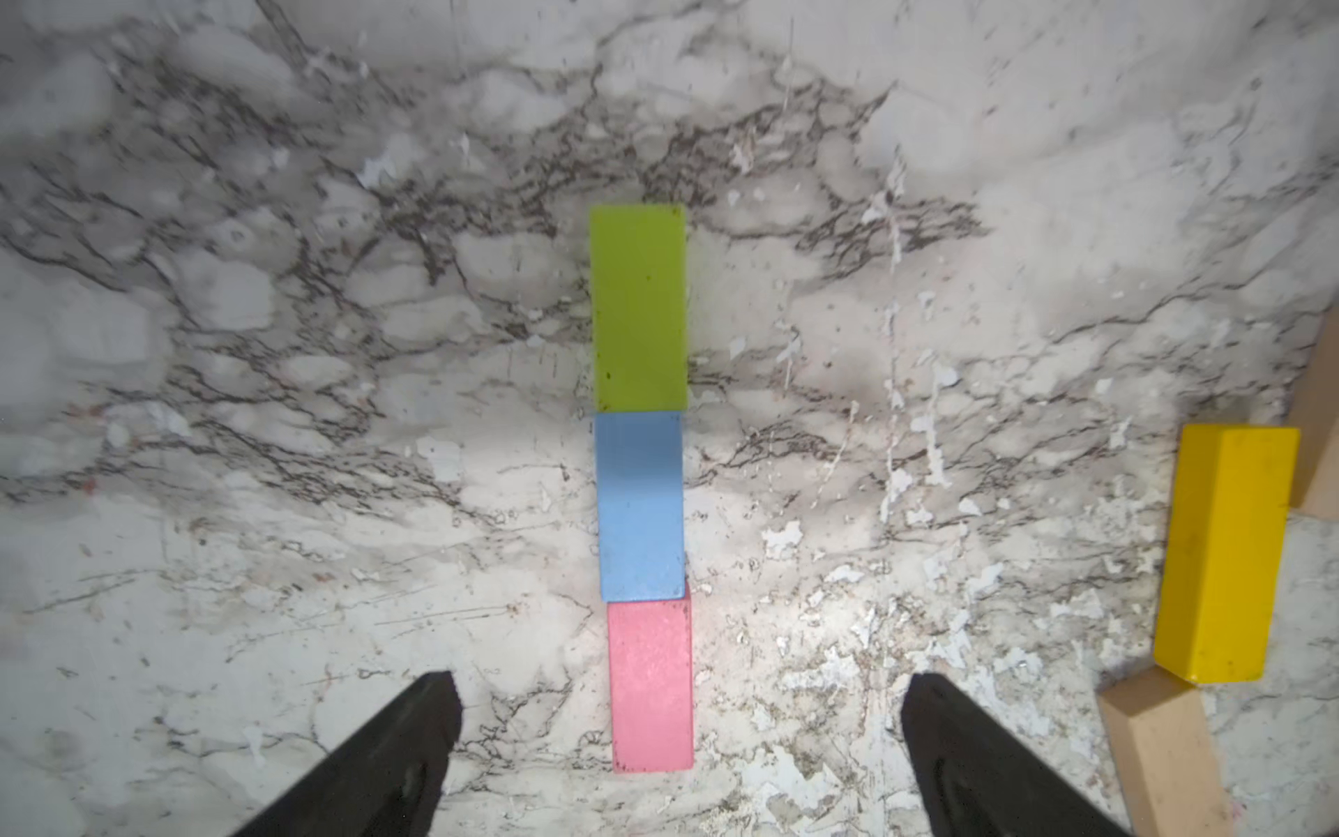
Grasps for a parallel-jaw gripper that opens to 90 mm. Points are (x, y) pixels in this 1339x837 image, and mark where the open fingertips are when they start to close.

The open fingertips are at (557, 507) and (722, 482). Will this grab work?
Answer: Yes

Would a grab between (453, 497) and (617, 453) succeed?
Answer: No

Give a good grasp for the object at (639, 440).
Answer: [[568, 497], [710, 492]]

